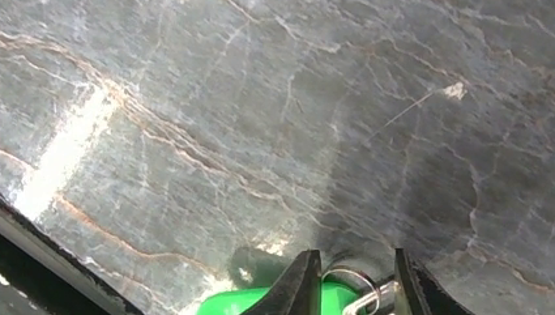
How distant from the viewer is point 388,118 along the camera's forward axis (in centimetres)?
13.0

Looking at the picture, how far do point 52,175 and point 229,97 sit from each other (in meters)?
0.06

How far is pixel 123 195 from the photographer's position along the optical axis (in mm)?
168

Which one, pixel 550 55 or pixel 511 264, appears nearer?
pixel 550 55

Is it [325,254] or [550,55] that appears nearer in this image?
[550,55]

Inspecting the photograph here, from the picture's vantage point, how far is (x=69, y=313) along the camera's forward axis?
0.20 metres

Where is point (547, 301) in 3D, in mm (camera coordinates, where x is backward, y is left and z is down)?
(-137, -71, 38)

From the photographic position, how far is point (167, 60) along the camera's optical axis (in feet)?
0.47

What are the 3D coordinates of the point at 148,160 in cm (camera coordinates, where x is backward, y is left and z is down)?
(-15.9, 3.4, 0.1)

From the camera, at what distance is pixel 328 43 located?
127 mm

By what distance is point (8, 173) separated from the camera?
0.584 feet

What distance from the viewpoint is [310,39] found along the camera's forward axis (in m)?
0.13

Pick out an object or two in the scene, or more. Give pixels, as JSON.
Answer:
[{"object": "green-headed key", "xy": [242, 302]}]

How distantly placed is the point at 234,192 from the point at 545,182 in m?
0.08

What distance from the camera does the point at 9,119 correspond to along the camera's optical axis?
16.8 cm

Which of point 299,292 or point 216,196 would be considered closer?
point 299,292

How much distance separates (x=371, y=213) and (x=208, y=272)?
0.184 ft

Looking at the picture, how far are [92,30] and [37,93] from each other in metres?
0.03
